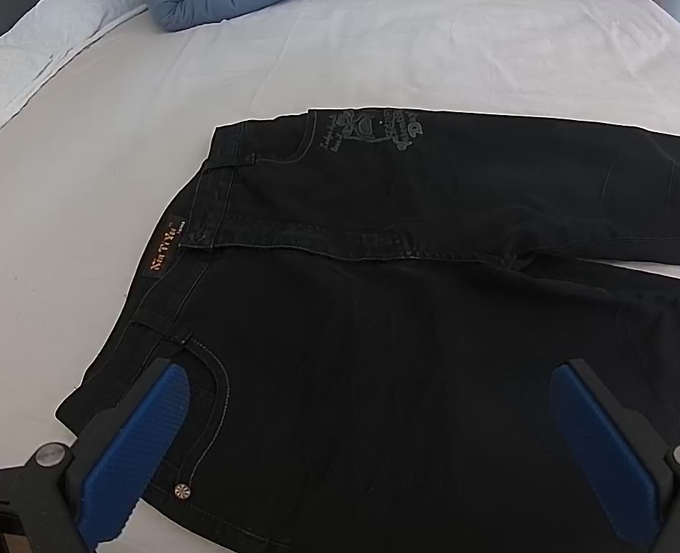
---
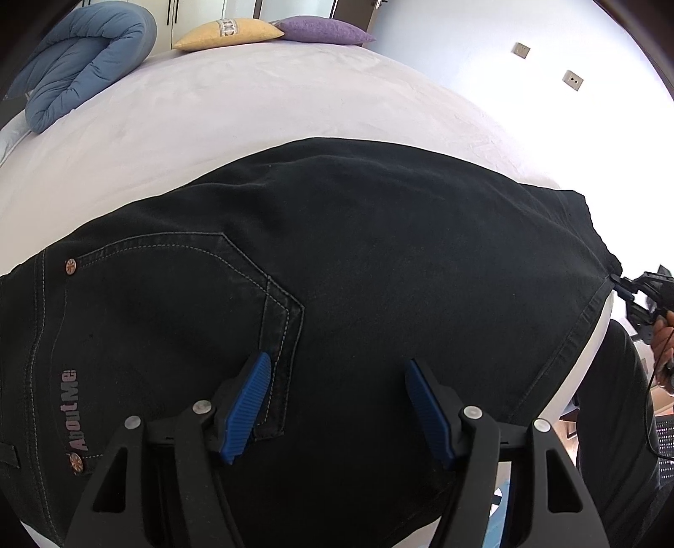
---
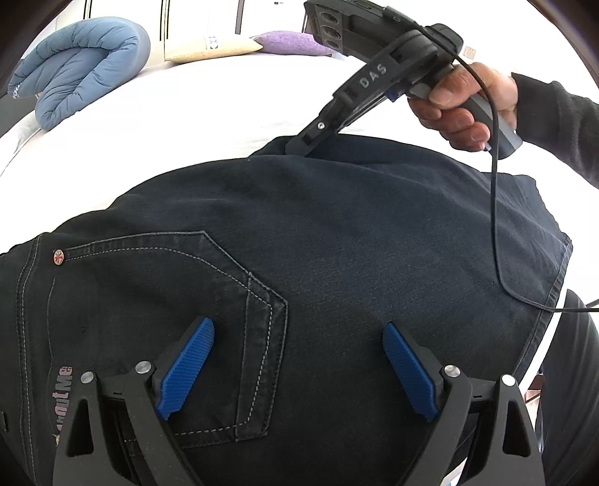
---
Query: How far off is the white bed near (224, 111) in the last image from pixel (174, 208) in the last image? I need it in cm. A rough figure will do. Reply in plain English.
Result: roughly 23 cm
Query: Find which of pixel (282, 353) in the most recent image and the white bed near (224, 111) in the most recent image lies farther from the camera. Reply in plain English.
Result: The white bed near (224, 111) in the most recent image is the more distant one.
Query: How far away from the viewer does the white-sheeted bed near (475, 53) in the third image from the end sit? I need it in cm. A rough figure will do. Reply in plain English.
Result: It's 67 cm away.
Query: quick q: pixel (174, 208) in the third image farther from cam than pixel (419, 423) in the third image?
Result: yes
